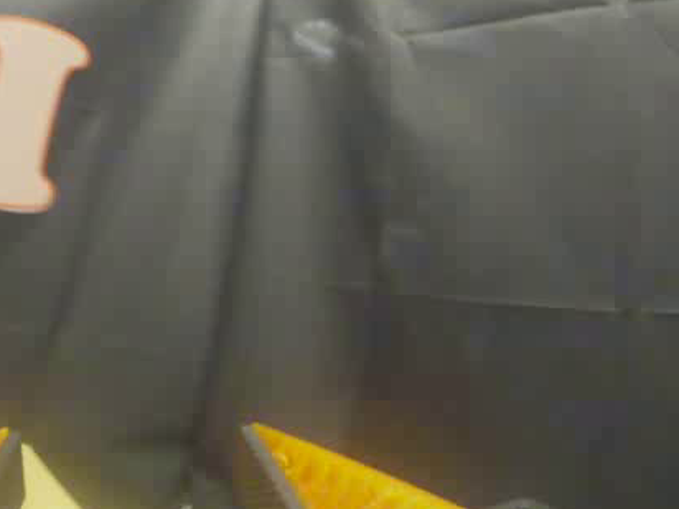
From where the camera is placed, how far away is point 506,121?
609 mm

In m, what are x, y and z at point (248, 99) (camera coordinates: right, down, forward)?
(-0.142, -0.289, 0.832)

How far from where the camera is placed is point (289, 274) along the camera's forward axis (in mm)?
751

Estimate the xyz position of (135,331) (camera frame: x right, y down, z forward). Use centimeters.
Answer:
(-27.8, 12.9, 69.8)

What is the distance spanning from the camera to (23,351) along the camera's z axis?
24.64 inches

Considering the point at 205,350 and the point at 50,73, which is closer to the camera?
the point at 50,73

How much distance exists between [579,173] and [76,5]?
75.6cm

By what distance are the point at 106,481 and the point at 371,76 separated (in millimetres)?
779

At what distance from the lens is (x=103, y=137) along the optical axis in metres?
0.705

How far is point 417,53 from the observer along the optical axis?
2.272ft

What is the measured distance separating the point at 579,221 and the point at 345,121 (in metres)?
0.384

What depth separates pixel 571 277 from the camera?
54.9 centimetres

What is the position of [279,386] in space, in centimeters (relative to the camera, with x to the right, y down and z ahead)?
(-7.3, 20.8, 72.2)

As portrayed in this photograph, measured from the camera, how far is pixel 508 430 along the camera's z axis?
0.555 m

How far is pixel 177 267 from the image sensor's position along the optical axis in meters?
0.739

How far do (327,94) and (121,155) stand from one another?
335mm

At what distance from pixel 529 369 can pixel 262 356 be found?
0.373m

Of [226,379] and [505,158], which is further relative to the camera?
[226,379]

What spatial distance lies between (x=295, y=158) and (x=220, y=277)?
23.2cm

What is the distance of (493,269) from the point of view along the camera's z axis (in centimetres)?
60.6
